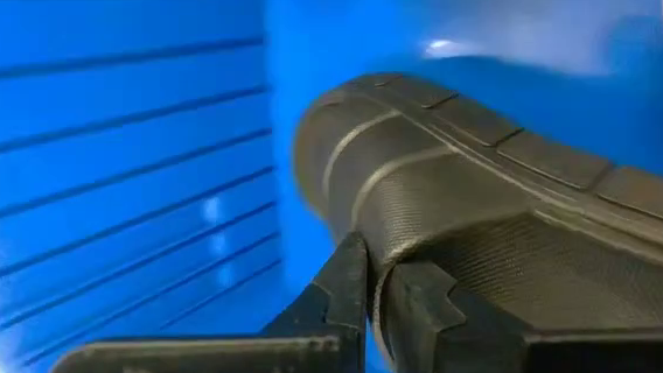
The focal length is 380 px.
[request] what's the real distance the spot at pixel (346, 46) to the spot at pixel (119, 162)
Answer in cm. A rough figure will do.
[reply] That's roughly 14 centimetres.
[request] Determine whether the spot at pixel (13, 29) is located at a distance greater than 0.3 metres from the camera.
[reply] No
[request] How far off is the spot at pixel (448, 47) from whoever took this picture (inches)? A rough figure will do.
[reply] Depth: 6 inches.
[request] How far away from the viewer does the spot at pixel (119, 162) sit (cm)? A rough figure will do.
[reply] About 21 centimetres from the camera.
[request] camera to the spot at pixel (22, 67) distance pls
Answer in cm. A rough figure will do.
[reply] 16 centimetres from the camera.
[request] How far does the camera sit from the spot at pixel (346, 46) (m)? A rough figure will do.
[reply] Approximately 0.20 metres.
